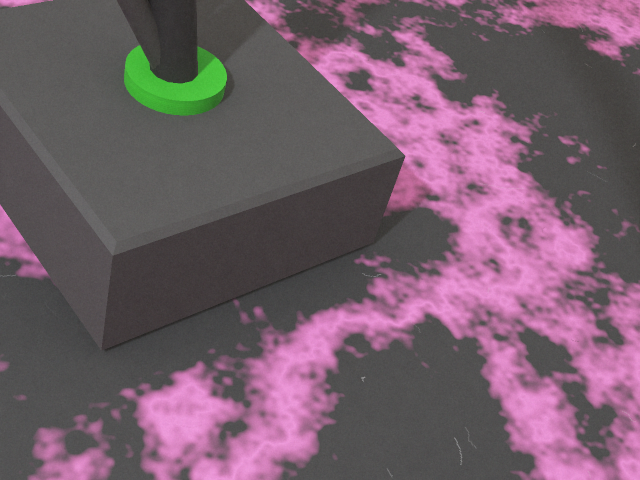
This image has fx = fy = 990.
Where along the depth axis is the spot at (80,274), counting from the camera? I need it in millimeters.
254mm
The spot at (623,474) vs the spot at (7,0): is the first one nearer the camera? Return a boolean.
true
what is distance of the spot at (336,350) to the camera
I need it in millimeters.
280mm
